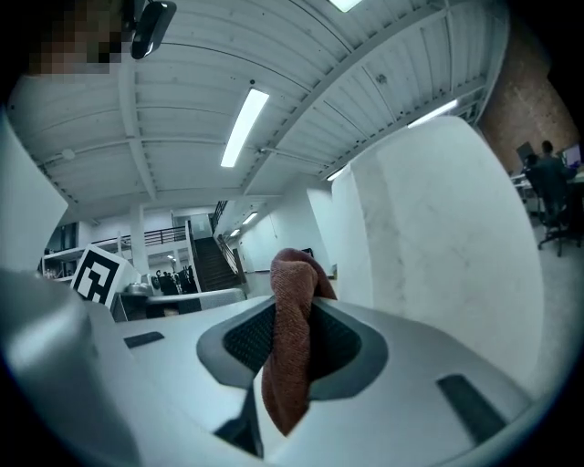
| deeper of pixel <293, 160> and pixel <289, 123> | pixel <293, 160> |
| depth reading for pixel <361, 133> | 2.43 m |
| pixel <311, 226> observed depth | 3.48 m |
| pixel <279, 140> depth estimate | 1.99 m |
